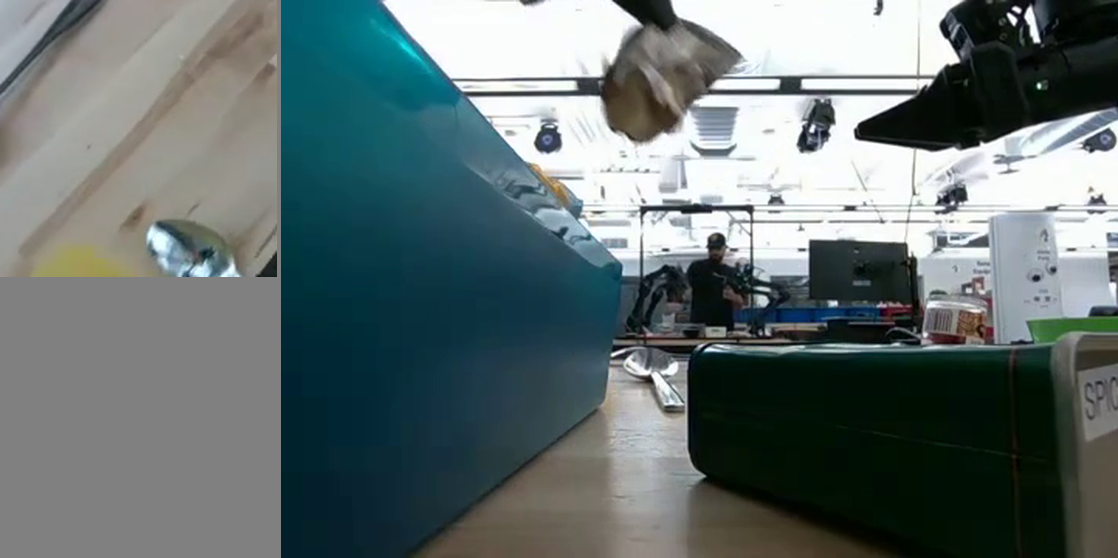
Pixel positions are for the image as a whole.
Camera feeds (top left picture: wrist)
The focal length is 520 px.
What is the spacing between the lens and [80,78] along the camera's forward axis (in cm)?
42.6

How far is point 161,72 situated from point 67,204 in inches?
4.74

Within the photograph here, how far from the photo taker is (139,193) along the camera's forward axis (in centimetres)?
37.7

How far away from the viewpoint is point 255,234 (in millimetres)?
345

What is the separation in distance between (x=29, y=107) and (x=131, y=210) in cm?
11.8

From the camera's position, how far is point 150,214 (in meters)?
0.37

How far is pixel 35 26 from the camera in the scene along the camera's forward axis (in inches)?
17.92

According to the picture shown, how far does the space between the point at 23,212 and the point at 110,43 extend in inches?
5.72

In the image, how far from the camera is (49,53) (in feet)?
1.45

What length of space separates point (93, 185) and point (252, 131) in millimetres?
120

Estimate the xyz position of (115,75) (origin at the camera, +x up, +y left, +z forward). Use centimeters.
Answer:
(4.9, 1.5, 41.9)

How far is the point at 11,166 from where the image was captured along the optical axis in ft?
1.34

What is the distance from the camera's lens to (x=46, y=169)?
0.40m

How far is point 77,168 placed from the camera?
0.40 m

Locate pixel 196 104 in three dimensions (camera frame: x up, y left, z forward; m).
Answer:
(0.026, -0.045, 0.394)

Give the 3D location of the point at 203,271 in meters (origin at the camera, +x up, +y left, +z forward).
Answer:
(-0.084, -0.041, 0.325)
